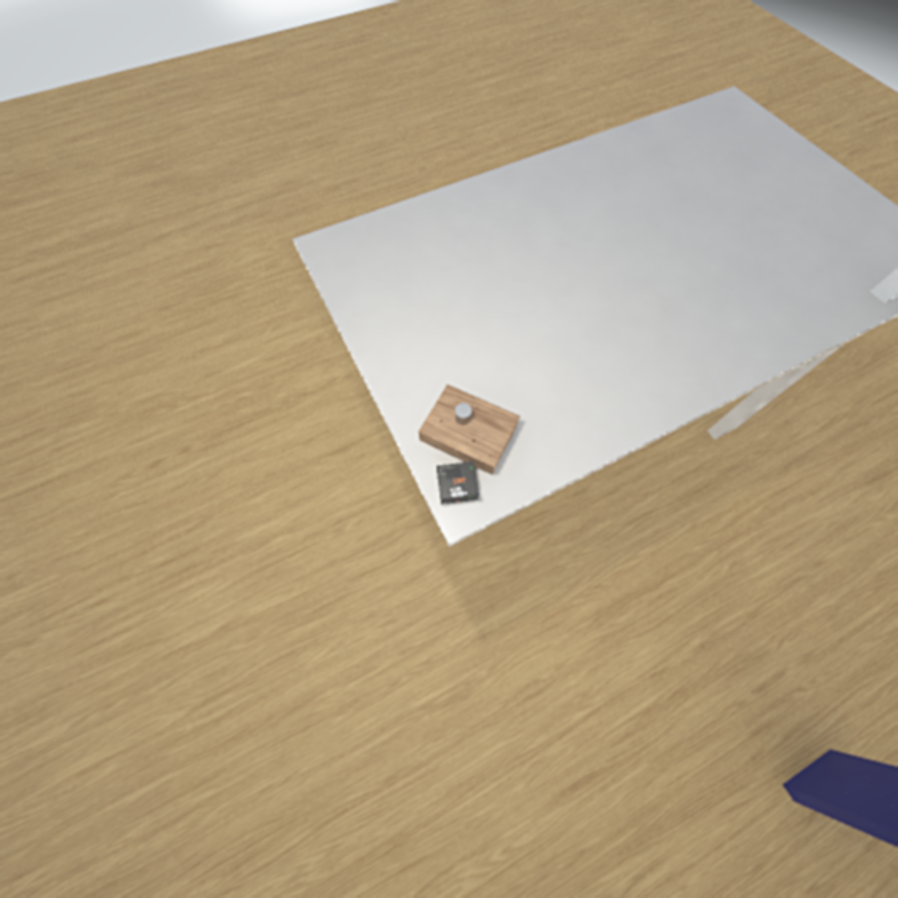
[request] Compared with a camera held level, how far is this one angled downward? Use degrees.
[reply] 66°
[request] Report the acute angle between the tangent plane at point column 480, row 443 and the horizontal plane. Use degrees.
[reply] 1°
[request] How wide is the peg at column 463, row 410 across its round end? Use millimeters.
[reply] 39 mm
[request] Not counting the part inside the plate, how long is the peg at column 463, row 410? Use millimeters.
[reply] 41 mm
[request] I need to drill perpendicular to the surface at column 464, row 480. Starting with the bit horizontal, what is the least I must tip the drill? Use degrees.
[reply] 90°
